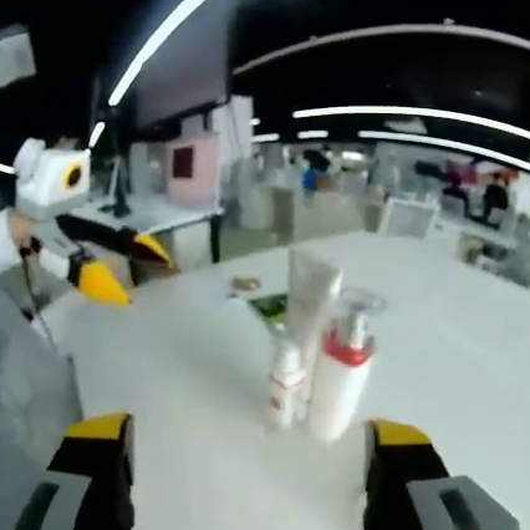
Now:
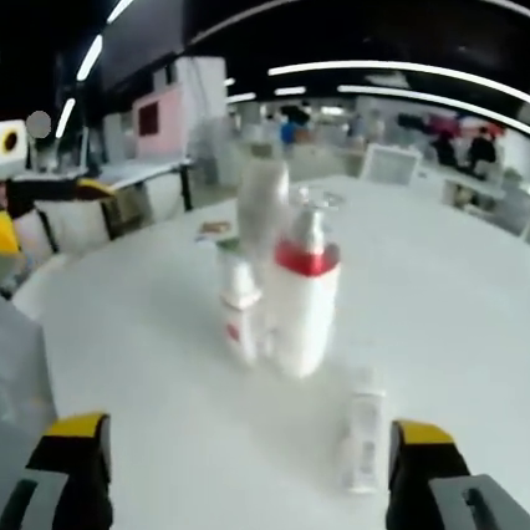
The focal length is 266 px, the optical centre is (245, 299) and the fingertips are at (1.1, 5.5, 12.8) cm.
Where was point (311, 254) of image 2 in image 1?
[355, 348]
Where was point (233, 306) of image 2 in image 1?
[279, 383]
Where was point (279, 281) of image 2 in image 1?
[323, 366]
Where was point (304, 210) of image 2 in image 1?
[352, 312]
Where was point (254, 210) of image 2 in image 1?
[304, 299]
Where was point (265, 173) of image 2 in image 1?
[322, 270]
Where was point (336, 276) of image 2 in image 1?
[371, 363]
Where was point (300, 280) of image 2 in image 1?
[342, 368]
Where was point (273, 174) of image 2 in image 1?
[326, 274]
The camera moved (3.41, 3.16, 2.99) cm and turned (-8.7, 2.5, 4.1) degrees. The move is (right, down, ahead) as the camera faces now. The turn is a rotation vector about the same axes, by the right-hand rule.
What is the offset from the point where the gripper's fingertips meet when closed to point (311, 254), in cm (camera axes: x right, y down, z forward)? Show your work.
In image 1: (355, 348)
Lens distortion: too large to triangulate
Depth ≈ 16.7 cm
Right of the camera ≈ 4.3 cm
Down from the camera ≈ -2.9 cm
From the fingertips = (right, down, depth) − fingertips = (4.3, -2.9, 16.7) − (1.1, 5.5, 12.8) = (3.2, -8.4, 3.9) cm
Between the fingers? no
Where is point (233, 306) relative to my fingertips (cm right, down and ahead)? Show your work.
In image 1: (279, 383)
Lens distortion: small
Corrected for the turn = (279, 383) rotated by (8.7, -2.5, -4.1) degrees = (271, 338)
Parallax in x = 271 − 233 = 38 px
Pixels from centre = 271 − 245 = 26 px
Depth = (focal length × move right − pixels from centre × move ahead) / parallax = (266 × 3.41 − 26 × 2.99) / 38 = (907.06 − 77.74) / 38 = 829.32 / 38 = 21.8 cm
Right of the camera = (x − centre x) × depth / focal length = (233 − 245) × 21.8 / 266 = -1.0 cm
Down from the camera = (y − centre y) × depth / focal length = (306 − 299) × 21.8 / 266 = 0.6 cm
From the fingertips = (right, down, depth) − fingertips = (-1.0, 0.6, 21.8) − (1.1, 5.5, 12.8) = (-2.1, -4.9, 9.0) cm
Between the fingers? no
